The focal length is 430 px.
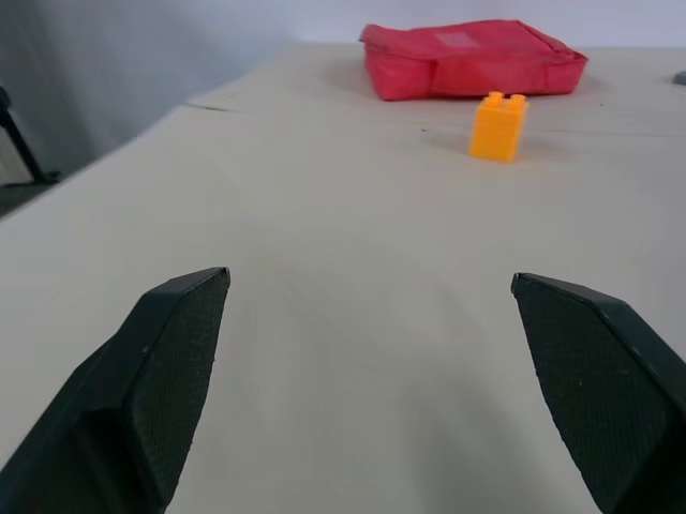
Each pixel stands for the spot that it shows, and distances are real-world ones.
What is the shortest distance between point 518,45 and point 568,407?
1.751 feet

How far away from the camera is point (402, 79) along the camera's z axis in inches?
17.49

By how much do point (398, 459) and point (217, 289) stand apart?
0.248 feet

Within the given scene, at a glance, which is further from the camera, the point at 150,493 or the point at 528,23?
the point at 528,23

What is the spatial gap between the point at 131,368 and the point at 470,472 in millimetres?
99

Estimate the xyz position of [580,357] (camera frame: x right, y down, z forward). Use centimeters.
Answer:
(4.3, 1.8, 7.5)

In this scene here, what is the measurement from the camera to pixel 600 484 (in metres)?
0.068

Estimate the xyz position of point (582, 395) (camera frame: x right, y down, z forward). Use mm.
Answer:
(42, 24, 74)

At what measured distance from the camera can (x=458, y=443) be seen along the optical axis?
126 mm

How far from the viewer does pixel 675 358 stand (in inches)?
2.52

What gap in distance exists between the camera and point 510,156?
32.0cm

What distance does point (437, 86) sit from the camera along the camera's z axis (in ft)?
1.441

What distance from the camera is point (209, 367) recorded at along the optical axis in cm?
8.8

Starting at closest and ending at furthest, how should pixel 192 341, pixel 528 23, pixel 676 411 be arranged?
pixel 676 411 → pixel 192 341 → pixel 528 23

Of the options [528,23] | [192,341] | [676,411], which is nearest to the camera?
[676,411]

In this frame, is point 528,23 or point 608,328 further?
point 528,23

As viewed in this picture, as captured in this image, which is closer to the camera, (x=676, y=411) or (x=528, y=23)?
(x=676, y=411)

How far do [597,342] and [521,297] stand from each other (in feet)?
0.096

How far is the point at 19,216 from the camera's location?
0.871ft

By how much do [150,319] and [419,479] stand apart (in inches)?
3.59

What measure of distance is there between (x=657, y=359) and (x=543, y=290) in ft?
0.094

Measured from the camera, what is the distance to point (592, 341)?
7.2cm

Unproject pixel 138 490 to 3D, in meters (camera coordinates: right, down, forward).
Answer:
(-0.031, 0.035, 0.063)
